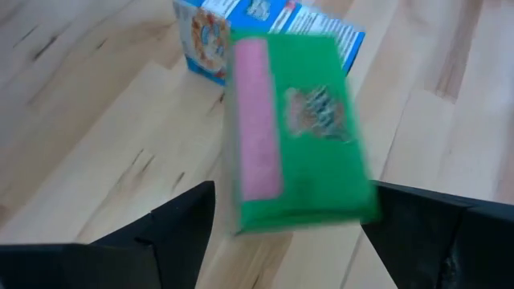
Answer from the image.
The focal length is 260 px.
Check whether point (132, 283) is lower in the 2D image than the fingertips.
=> Yes
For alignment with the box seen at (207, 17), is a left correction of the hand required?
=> Yes
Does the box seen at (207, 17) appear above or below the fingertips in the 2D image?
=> Above
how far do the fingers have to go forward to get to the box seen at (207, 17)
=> About 0.085 metres
